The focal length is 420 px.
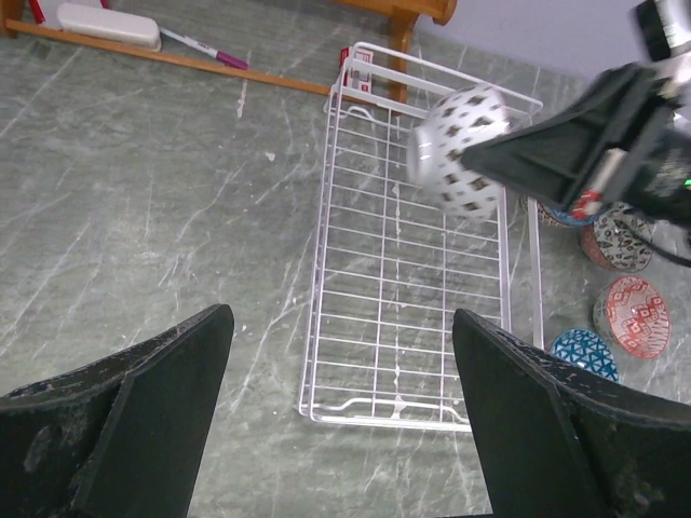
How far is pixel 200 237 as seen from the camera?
19.49 inches

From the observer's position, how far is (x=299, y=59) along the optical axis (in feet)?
1.951

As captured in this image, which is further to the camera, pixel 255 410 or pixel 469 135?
pixel 255 410

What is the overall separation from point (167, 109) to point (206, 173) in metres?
0.095

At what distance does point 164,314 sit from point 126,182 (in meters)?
0.160

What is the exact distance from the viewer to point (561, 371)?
3.46 inches

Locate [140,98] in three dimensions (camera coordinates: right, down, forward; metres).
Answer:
(-0.248, -0.200, 0.512)

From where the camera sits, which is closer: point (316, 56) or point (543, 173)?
point (543, 173)

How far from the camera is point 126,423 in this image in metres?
0.083

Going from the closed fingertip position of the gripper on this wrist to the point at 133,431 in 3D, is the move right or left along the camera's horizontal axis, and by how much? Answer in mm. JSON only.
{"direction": "left", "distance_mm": 44}

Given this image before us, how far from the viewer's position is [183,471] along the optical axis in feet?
0.361

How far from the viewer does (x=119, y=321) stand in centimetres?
44.9

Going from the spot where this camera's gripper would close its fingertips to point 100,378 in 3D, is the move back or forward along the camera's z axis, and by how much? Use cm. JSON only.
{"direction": "back", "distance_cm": 6.5}

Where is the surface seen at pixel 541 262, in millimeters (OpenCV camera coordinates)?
(301, 1, 643)

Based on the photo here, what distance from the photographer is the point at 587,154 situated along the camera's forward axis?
0.283m

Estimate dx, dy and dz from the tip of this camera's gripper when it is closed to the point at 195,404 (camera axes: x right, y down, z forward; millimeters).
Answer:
(-43, 21, -31)

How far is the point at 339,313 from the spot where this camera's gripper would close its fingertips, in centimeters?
37.9

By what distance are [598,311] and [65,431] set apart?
69.2cm

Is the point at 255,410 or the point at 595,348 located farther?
the point at 595,348

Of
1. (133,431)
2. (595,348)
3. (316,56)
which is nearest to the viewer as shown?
(133,431)

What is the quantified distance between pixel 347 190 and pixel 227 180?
0.511 ft

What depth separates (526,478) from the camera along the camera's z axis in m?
0.087

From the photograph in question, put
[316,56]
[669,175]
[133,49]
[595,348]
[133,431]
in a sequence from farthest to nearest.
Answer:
[316,56], [595,348], [133,49], [669,175], [133,431]

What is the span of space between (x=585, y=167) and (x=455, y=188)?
90 millimetres

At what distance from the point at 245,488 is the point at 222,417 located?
78 mm

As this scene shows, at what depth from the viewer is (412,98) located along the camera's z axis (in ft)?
2.095

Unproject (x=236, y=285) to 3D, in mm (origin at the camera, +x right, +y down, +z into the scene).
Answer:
(-126, 27, 495)
